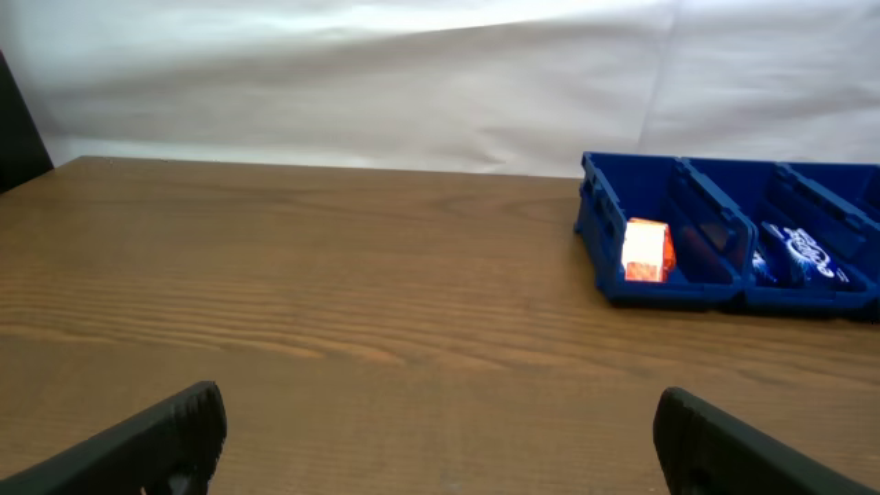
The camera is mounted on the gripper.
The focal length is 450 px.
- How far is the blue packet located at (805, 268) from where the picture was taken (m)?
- ~0.36 m
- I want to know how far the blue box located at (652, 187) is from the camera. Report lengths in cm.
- ~47 cm
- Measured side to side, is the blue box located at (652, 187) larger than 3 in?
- Yes
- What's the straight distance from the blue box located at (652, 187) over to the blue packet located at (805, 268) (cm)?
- ~15 cm
